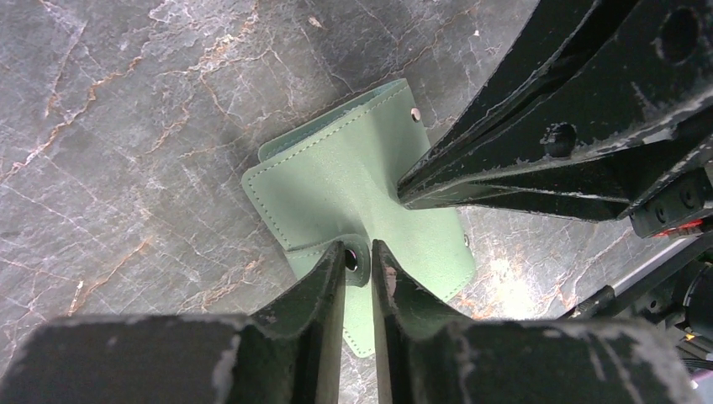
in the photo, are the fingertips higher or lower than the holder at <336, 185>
lower

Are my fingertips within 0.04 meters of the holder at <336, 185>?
yes

